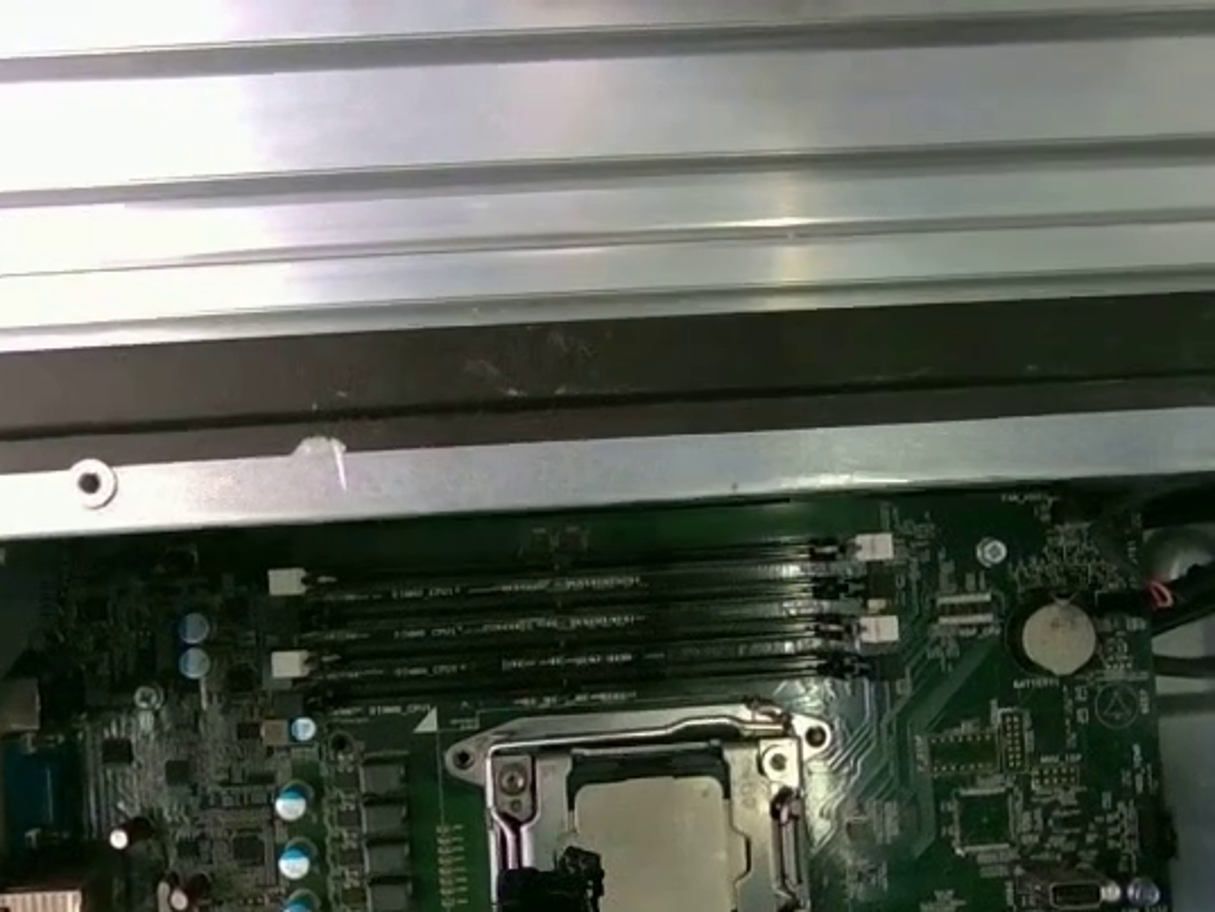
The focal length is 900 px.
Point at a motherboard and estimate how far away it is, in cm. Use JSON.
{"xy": [840, 734], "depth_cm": 24.1}
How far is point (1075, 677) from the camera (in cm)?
24.3
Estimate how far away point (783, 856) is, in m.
0.23
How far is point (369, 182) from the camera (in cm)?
26.0
